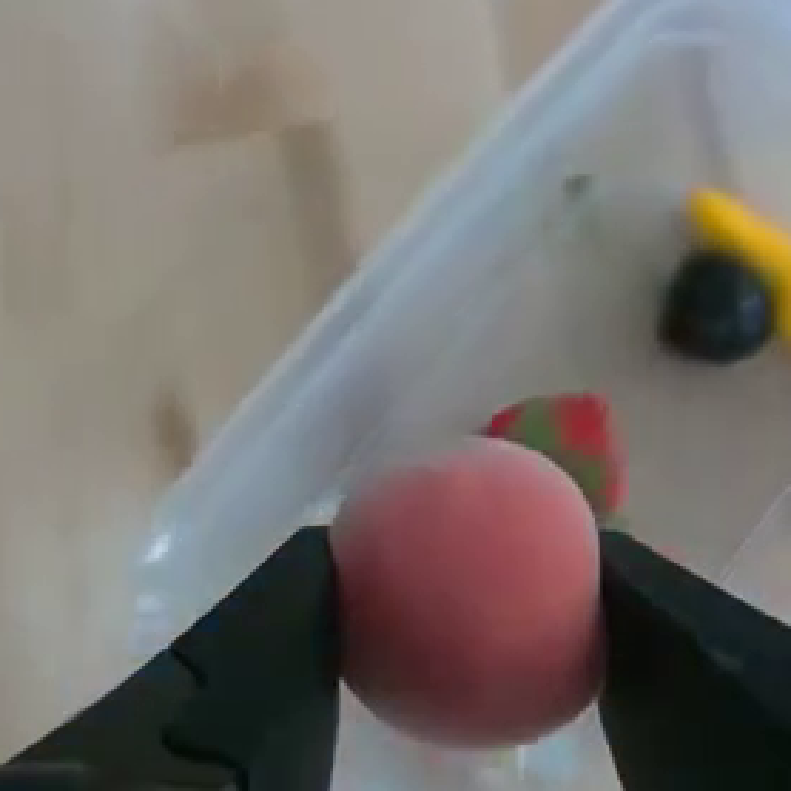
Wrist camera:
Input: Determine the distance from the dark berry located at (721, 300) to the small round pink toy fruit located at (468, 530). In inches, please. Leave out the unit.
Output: 5
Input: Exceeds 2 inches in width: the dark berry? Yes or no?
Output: no
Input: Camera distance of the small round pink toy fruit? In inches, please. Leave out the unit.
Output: 4
